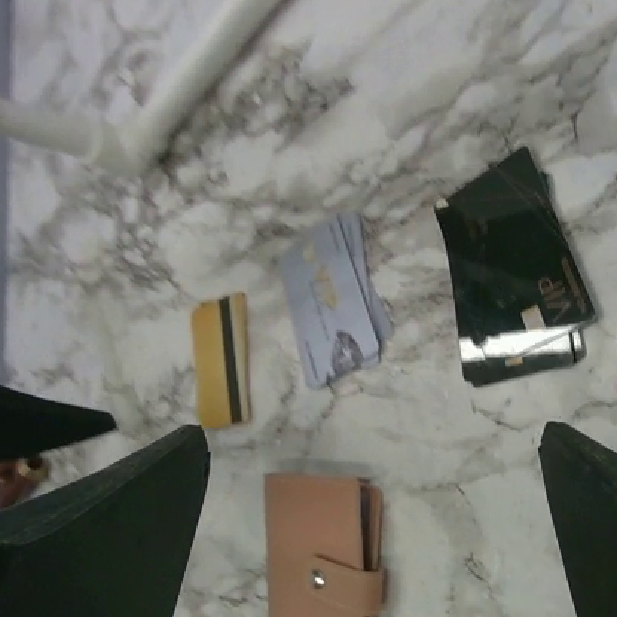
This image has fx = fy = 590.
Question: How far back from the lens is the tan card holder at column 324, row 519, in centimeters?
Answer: 30.5

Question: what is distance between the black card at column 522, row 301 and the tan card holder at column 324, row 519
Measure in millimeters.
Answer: 151

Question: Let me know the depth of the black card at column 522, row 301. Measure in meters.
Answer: 0.254

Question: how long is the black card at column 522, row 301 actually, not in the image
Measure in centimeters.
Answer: 9.5

